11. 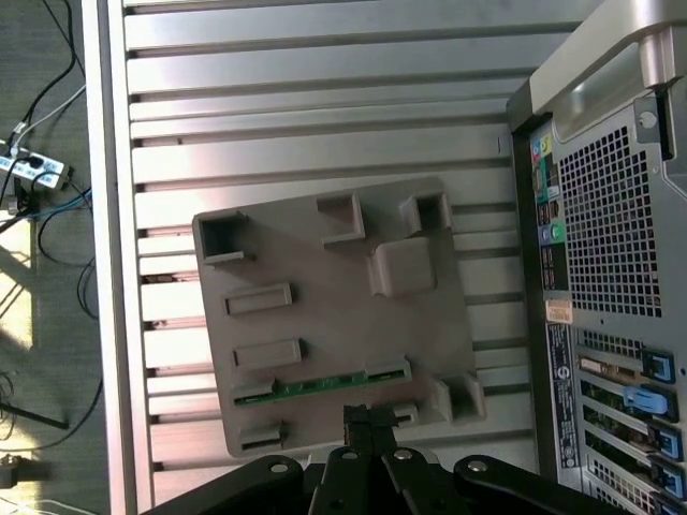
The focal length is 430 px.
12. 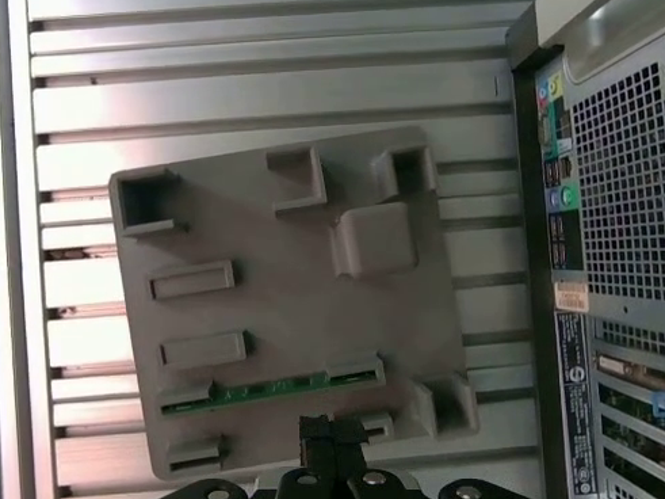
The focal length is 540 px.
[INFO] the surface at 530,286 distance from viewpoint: 0.36 m
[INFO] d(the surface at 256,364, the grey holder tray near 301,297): 0.05 m
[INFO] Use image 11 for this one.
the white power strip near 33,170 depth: 1.16 m
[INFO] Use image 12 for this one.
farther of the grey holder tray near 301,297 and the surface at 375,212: The grey holder tray near 301,297
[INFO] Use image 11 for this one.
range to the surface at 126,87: 0.37 m
